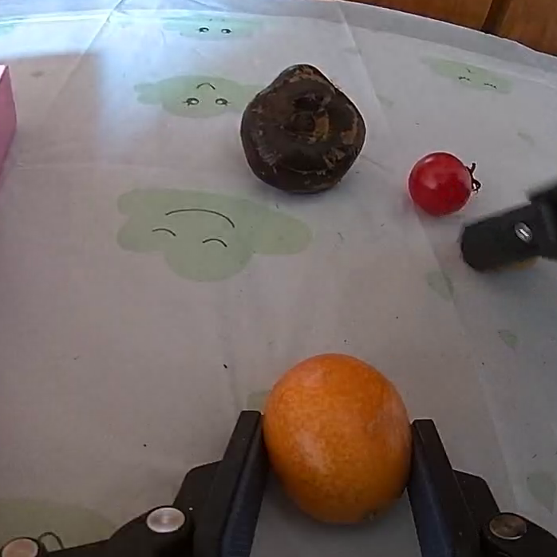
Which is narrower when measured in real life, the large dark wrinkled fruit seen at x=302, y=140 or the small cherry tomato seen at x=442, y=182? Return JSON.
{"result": "small cherry tomato"}
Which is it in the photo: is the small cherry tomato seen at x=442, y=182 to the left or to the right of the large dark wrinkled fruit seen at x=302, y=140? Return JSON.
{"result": "right"}
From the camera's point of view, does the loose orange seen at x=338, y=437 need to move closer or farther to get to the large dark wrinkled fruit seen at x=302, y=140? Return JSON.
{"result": "farther"}
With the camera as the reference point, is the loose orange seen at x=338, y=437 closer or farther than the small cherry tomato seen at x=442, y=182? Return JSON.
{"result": "closer"}
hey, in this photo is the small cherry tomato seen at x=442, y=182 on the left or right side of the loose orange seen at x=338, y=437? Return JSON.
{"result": "right"}
